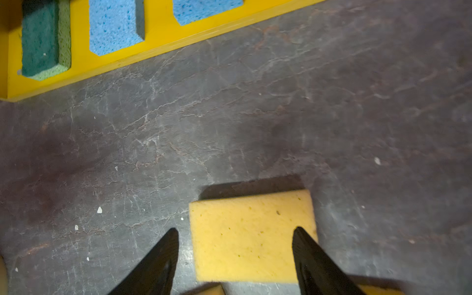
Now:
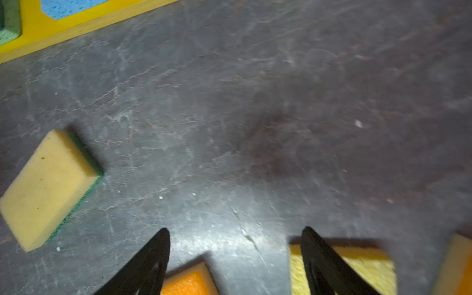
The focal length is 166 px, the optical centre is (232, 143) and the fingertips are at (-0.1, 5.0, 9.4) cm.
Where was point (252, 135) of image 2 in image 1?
[270, 166]
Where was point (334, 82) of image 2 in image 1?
[352, 119]
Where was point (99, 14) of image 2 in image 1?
[136, 52]
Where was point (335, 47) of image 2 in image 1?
[353, 86]
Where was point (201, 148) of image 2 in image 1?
[222, 175]
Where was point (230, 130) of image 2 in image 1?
[249, 160]
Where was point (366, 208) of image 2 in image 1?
[386, 247]
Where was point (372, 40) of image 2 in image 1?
[391, 80]
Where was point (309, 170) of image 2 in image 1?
[326, 203]
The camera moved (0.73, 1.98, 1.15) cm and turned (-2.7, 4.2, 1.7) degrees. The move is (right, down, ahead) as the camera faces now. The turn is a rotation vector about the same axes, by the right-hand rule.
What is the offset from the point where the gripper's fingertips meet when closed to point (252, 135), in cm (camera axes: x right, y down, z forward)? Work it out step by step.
Match in image 1: (270, 166)
Lens distortion: small, but non-square pixels can throw off triangulation
Estimated depth ≈ 16.1 cm
Right of the camera = (x - centre x) · depth / focal length = (252 - 232) · 16.1 / 166 = 1.9 cm
Down from the camera = (y - centre y) · depth / focal length = (135 - 143) · 16.1 / 166 = -0.8 cm
Offset = (right, down, depth) - fingertips = (1.9, -0.8, 16.1) - (-0.1, 5.0, 9.4) = (2.0, -5.8, 6.7) cm
Between the fingers? no
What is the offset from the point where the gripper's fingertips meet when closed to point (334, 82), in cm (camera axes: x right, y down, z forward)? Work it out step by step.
Match in image 1: (352, 119)
Lens distortion: small, but non-square pixels can throw off triangulation
Estimated depth ≈ 14.8 cm
Right of the camera ≈ 9.1 cm
Down from the camera ≈ -5.1 cm
Offset = (right, down, depth) - fingertips = (9.1, -5.1, 14.8) - (-0.1, 5.0, 9.4) = (9.2, -10.1, 5.4) cm
Between the fingers? no
